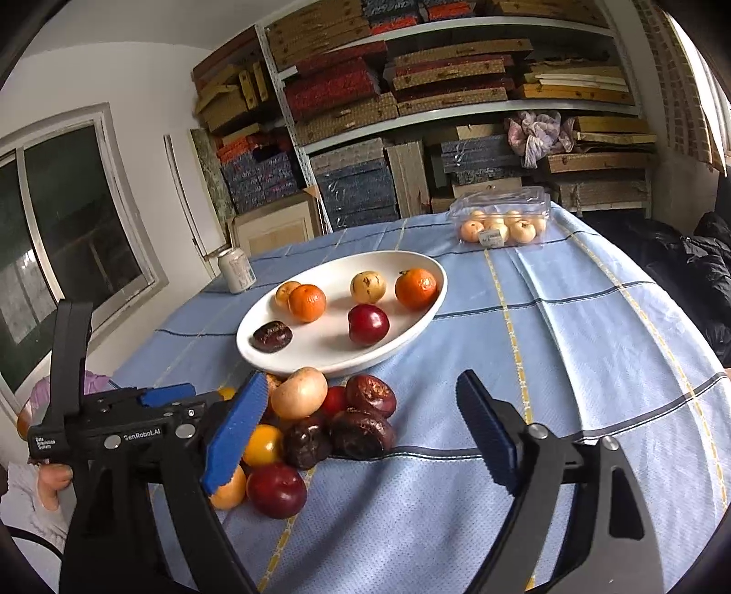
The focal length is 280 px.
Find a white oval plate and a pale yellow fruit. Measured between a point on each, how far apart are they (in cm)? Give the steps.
White oval plate: pixel (320, 345), depth ≈ 30.2 cm
Pale yellow fruit: pixel (366, 285), depth ≈ 32.5 cm
Offset across the image ≈ 8.3 cm
Depth offset = 32.5 − 30.2 = 2.3 cm
Straight-line distance = √(offset across the image² + depth offset²) = √(8.3² + 2.3²) = 8.6 cm
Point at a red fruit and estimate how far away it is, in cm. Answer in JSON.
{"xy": [275, 487], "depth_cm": 13.9}
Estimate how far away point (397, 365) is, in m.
0.255
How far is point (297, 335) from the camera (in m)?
0.332
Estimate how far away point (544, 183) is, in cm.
108.0
